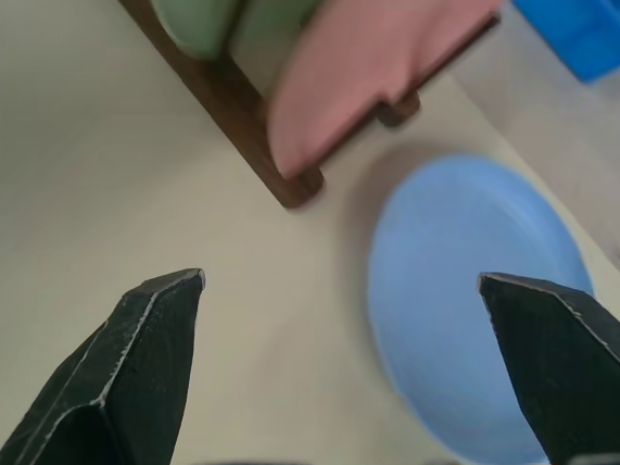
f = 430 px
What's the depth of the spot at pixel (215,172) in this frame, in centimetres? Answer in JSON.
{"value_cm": 24.3}

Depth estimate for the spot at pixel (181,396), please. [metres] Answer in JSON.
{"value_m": 0.083}

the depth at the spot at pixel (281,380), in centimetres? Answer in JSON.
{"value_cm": 22.7}

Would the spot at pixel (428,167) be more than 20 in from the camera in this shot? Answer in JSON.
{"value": false}

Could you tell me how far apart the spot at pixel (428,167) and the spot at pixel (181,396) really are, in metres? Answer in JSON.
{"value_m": 0.238}

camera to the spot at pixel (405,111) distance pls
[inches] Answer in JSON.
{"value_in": 10.0}

